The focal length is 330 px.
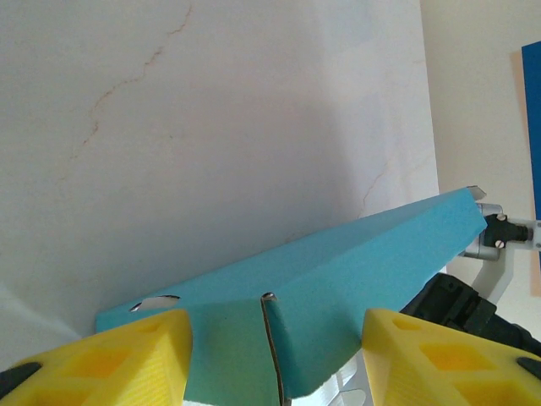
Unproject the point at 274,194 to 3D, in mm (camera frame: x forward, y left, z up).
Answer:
(267, -3, 7)

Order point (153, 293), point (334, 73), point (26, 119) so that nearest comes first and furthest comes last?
point (26, 119)
point (153, 293)
point (334, 73)

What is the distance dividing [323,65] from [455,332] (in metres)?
0.306

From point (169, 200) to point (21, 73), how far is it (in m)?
0.093

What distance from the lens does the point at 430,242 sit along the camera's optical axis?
0.521 feet

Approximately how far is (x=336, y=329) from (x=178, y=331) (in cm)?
4.3

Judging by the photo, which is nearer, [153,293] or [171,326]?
[171,326]

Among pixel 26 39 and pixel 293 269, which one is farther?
pixel 26 39

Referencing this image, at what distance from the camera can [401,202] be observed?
0.448 meters

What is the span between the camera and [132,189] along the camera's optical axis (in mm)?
184

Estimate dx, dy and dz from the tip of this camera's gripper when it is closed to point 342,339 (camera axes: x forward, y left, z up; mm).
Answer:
(1, -19, -4)

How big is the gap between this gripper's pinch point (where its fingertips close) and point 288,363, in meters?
0.013

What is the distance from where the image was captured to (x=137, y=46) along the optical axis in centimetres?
19.1

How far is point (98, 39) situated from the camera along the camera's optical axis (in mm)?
175

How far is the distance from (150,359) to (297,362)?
35 millimetres

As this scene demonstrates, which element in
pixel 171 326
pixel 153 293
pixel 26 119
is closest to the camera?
pixel 171 326

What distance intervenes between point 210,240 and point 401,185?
325 millimetres

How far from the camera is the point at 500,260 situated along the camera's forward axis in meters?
0.229

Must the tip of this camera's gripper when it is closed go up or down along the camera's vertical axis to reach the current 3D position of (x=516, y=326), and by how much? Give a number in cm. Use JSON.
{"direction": "down", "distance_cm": 5.5}

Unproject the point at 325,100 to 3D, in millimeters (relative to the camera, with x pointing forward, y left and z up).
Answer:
(330, -55, 102)

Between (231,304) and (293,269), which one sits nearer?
(231,304)

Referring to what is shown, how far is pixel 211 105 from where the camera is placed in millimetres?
227

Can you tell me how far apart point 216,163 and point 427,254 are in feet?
0.464

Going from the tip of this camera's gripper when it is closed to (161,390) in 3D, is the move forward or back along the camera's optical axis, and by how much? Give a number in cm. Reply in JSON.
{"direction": "back", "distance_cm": 2.1}

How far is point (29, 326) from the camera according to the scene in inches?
5.74

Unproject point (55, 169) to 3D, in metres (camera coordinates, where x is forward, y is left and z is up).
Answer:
(0.157, 0.103, 0.016)

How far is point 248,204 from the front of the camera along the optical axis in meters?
0.246
